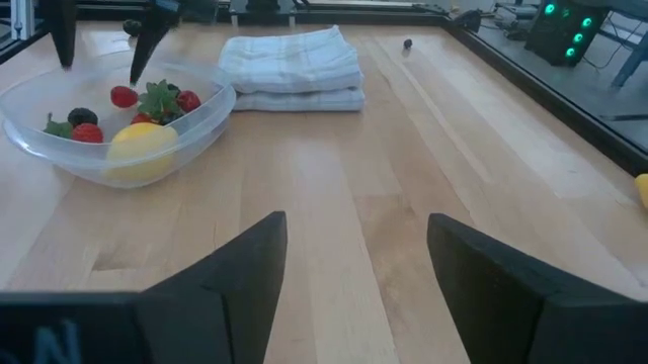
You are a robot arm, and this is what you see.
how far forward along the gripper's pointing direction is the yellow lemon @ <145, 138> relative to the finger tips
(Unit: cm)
14.5
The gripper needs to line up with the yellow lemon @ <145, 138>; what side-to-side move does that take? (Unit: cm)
14.4 left
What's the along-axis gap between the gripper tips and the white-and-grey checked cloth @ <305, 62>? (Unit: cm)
31.0
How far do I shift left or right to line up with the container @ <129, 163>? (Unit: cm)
15.0 left
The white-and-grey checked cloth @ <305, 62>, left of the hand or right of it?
left
